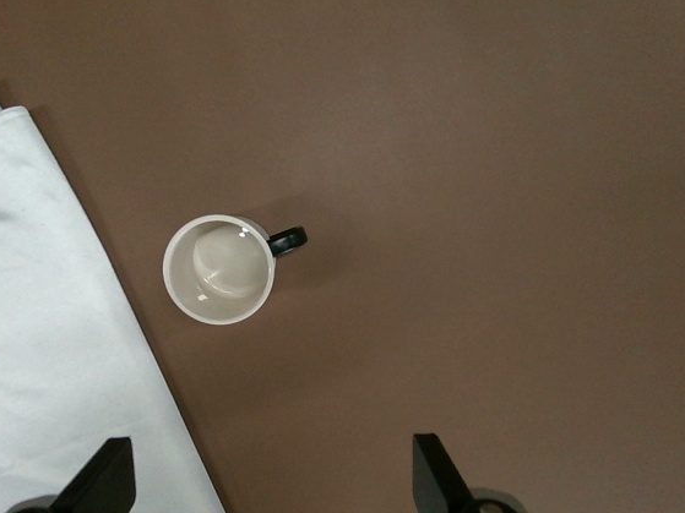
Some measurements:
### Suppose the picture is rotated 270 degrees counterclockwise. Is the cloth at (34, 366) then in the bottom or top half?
top

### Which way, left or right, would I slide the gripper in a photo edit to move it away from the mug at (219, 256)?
right

